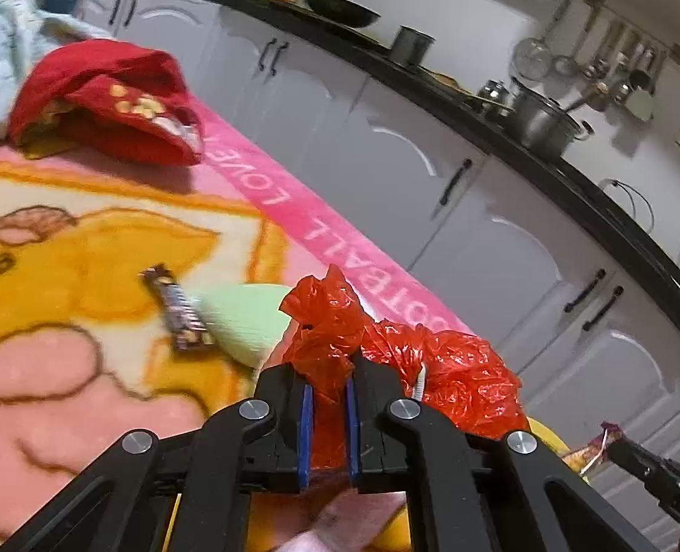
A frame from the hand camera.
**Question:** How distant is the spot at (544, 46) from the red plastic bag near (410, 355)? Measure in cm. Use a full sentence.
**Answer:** The actual distance between the red plastic bag near (410, 355) and the spot at (544, 46) is close to 140.0 cm.

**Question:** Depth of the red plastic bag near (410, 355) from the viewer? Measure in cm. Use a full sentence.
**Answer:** The estimated depth of the red plastic bag near (410, 355) from the camera is 12.0 cm.

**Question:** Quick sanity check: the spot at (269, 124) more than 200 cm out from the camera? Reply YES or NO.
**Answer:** NO

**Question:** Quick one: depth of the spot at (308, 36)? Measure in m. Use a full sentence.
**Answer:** From where the picture was taken, the spot at (308, 36) is about 0.985 m away.

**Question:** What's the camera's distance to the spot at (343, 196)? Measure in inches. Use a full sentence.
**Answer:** The z-distance from the camera to the spot at (343, 196) is 41.3 in.

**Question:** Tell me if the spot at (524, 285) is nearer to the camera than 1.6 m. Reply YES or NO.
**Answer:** YES

